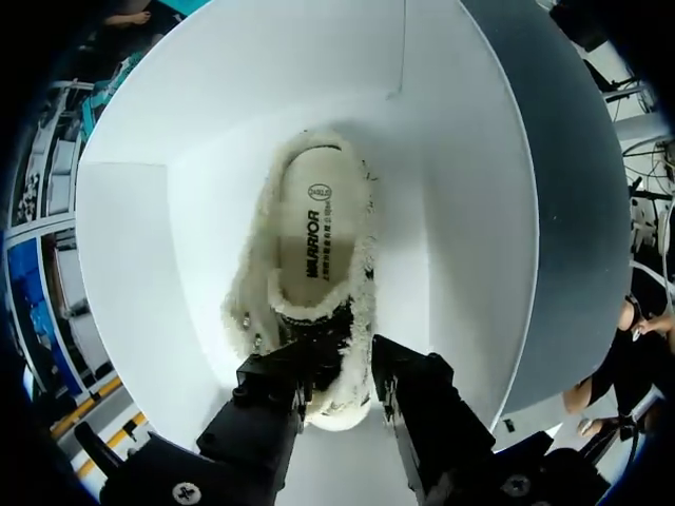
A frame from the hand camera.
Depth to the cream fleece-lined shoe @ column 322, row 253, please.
Around 15.8 cm.
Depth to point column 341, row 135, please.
Around 16.6 cm.
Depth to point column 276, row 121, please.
Around 17.2 cm.
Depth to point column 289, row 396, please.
Around 6.7 cm.
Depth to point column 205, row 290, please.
Around 22.6 cm.
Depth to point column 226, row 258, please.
Around 21.0 cm.
